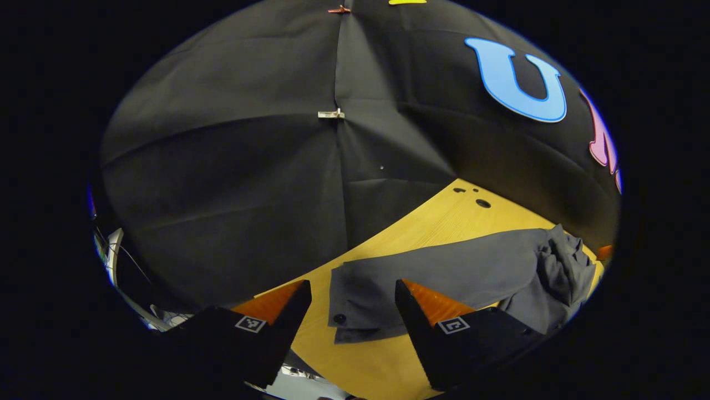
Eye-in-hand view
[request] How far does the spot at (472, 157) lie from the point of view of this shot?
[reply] 19.4 in.
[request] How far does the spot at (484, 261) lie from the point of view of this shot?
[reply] 10.4 in.
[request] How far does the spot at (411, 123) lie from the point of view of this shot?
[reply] 22.2 in.
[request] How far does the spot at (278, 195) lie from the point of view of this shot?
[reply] 21.5 in.
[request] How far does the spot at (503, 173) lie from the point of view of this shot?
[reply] 16.8 in.
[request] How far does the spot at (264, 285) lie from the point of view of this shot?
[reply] 23.8 in.
